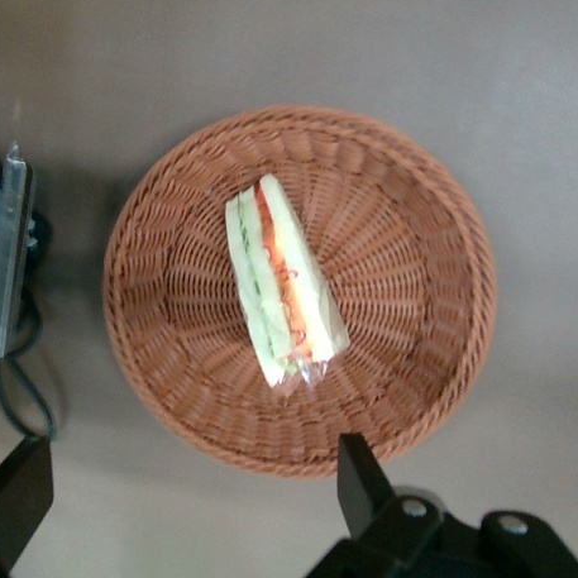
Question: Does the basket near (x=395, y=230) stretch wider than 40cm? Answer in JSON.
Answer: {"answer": false}

